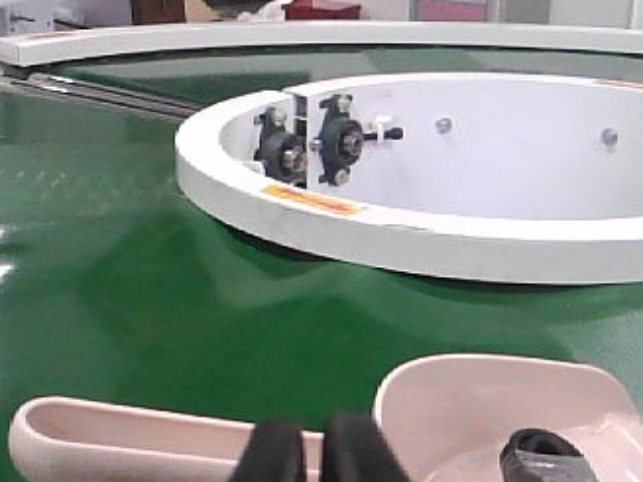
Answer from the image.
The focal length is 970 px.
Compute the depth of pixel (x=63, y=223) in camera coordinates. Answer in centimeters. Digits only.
74
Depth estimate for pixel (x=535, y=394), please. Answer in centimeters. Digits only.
45
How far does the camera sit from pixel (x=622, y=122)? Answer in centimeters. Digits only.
112
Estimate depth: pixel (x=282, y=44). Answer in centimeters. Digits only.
162
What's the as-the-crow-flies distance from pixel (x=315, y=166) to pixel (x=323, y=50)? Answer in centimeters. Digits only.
55
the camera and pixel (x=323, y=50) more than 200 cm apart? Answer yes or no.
No
